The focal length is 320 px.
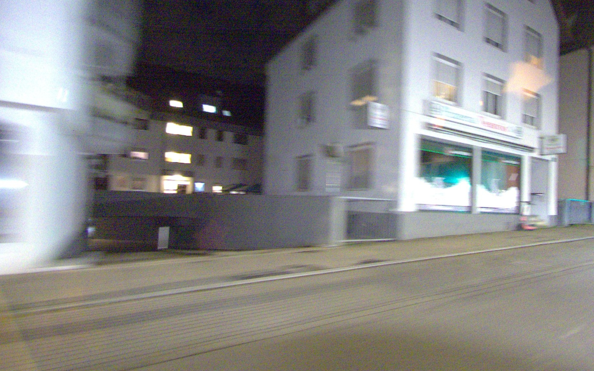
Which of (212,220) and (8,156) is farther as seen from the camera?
(212,220)

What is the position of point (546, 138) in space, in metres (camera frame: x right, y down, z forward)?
(11.12, -2.00, 14.06)

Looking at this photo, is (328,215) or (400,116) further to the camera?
(400,116)

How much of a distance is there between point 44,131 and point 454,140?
12.1 meters

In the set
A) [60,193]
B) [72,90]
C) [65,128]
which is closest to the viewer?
[72,90]

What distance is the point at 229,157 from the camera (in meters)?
35.8

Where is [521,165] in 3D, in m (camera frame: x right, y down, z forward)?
(10.10, -0.89, 14.24)

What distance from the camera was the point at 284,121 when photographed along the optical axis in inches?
725

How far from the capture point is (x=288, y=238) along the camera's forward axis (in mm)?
11482

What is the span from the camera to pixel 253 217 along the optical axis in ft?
48.0

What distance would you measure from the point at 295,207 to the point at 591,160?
1877cm

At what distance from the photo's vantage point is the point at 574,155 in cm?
1905

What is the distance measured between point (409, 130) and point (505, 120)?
5740 millimetres

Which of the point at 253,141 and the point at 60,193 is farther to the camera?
the point at 253,141

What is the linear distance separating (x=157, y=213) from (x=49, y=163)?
1848 cm

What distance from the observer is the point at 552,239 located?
11075mm

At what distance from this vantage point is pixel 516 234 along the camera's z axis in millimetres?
11613

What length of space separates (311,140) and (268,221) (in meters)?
4.74

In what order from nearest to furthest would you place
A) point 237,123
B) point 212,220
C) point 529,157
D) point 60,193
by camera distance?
point 60,193 → point 529,157 → point 212,220 → point 237,123

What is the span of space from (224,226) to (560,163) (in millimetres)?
20889

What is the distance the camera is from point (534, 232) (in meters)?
12.5

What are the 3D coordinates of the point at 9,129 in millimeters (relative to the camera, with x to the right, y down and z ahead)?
(-5031, -936, 5781)

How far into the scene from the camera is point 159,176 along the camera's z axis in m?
32.0
